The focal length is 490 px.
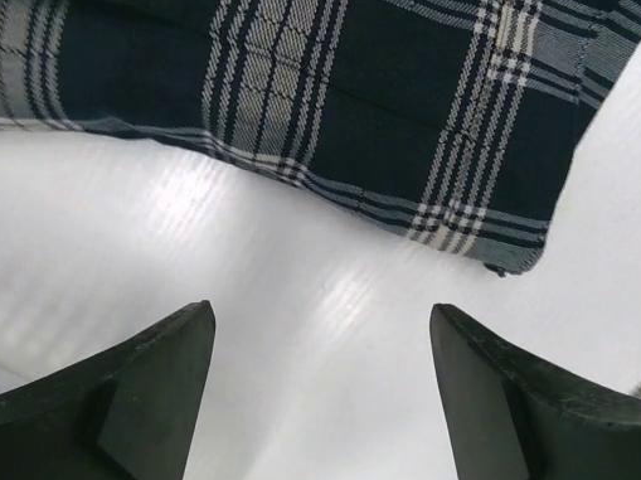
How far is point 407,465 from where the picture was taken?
0.25 m

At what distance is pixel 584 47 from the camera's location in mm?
181

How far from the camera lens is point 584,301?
8.83 inches

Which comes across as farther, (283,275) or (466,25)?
(283,275)

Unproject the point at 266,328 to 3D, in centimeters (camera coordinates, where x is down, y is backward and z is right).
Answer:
(4.0, -22.3, -2.4)

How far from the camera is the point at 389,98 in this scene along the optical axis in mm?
179

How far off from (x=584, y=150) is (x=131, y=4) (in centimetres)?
17.9

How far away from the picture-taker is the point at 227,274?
0.700 feet

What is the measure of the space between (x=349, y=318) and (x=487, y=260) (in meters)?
0.07

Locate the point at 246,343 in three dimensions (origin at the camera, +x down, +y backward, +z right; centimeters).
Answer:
(4.7, -22.5, -3.4)

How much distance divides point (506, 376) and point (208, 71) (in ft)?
0.46

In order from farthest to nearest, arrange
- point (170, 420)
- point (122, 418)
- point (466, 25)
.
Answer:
point (466, 25)
point (170, 420)
point (122, 418)

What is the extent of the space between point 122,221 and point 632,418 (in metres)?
0.19

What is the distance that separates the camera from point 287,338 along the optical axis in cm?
22.5

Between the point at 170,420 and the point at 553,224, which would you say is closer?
the point at 170,420

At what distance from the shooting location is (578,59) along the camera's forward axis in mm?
182

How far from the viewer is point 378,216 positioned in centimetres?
19.2

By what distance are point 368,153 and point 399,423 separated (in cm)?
14.1

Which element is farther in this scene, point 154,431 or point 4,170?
point 4,170

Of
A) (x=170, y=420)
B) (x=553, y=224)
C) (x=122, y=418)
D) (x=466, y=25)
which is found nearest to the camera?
(x=122, y=418)

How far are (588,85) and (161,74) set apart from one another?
0.16 m

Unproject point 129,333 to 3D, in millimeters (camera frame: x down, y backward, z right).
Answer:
(42, -221, -85)

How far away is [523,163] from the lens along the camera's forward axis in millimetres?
186
